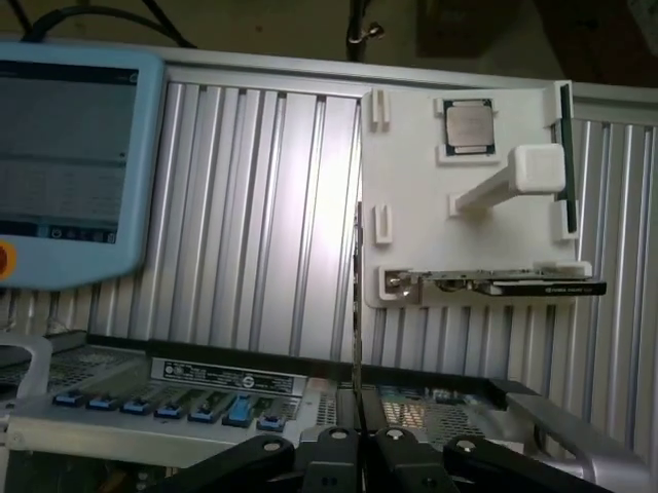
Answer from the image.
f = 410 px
The processor chip width? (Unit: centimetres) Tell me briefly.

Maybe 4 centimeters.

